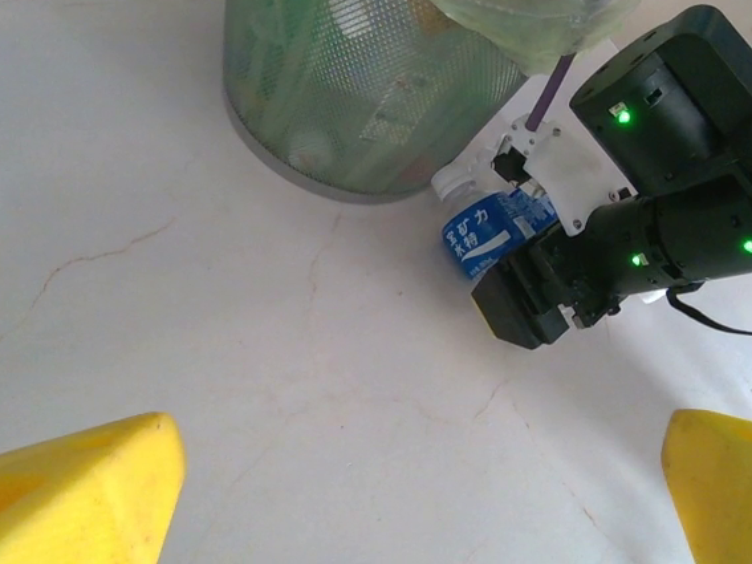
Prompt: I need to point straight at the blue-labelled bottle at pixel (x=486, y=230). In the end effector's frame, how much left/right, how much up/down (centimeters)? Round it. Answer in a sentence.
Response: Aligning the claw with the blue-labelled bottle at pixel (x=486, y=230) in the gripper frame takes 5 centimetres to the right and 9 centimetres down.

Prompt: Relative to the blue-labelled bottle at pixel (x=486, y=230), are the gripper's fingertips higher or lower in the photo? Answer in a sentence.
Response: In the photo, the gripper's fingertips appear lower than the blue-labelled bottle at pixel (x=486, y=230).

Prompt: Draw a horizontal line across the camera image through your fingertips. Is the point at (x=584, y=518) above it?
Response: No.

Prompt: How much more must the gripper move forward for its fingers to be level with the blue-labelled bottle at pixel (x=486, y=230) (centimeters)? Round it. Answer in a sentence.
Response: The axial distance from the jaws to the blue-labelled bottle at pixel (x=486, y=230) is 29 centimetres.

